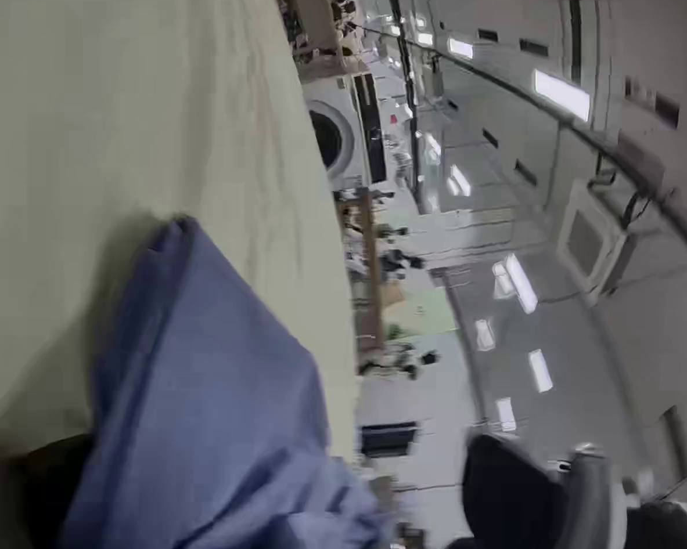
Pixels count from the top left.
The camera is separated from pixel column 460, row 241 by 744.8 centimeters.
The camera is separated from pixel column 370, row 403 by 538.8 centimeters.
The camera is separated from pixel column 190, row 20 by 20.9 centimeters.
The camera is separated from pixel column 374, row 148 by 156.8 centimeters.
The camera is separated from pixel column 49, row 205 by 8.4 centimeters.
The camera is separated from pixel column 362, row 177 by 167.4 centimeters.
